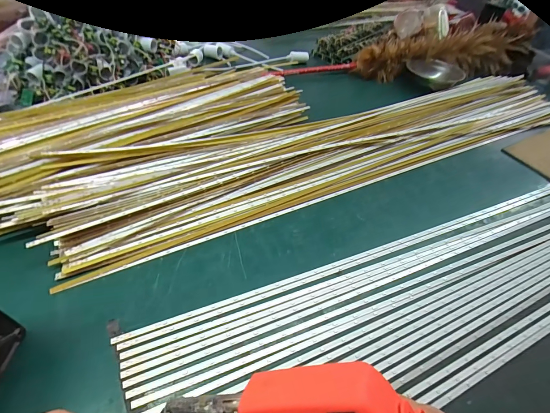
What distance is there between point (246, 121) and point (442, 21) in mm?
702

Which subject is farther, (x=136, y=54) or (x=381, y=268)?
(x=136, y=54)

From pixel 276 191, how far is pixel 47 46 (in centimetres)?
52.7

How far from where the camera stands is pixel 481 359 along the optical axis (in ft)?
1.023

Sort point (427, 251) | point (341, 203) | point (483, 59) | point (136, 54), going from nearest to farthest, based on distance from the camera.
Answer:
point (427, 251)
point (341, 203)
point (136, 54)
point (483, 59)

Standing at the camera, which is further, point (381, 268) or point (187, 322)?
point (381, 268)

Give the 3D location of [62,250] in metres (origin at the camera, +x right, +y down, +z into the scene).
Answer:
(-0.252, 0.052, 0.363)

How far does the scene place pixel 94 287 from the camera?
0.342m

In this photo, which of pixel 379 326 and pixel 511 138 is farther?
pixel 511 138

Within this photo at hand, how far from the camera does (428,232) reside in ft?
1.373

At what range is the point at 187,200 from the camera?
41.4 cm

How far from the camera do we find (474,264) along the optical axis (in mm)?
384

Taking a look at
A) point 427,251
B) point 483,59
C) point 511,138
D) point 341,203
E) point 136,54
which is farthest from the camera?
point 483,59

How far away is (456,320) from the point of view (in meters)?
0.335

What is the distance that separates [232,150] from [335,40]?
19.64 inches

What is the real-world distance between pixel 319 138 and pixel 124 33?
491 millimetres

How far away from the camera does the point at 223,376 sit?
28.7cm

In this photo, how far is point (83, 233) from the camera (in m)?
0.376

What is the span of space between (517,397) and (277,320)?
23.9 centimetres

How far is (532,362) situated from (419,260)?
14.2cm

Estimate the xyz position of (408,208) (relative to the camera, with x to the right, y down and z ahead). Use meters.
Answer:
(0.198, 0.002, 0.454)

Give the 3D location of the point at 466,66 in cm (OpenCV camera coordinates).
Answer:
(48.3, -35.4, 77.1)

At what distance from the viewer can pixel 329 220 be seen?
0.426 metres
